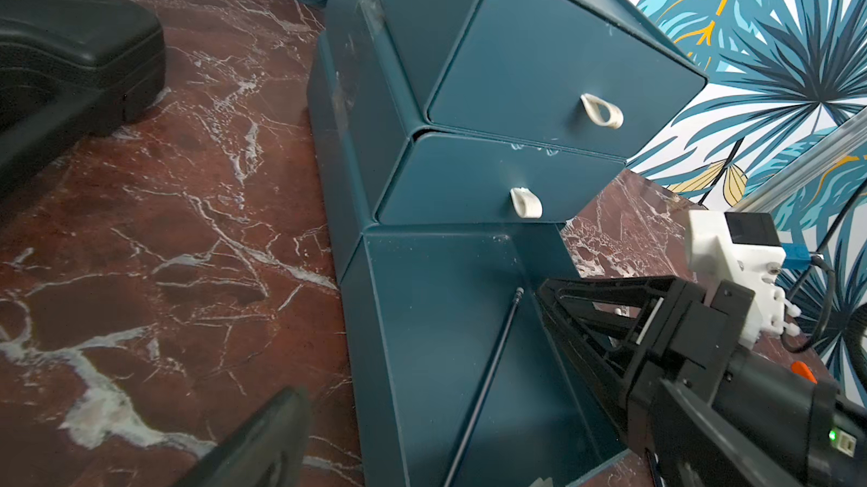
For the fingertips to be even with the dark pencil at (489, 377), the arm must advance 12.4 cm.
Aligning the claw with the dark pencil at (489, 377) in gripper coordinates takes 0.7 cm right and 15.2 cm down.
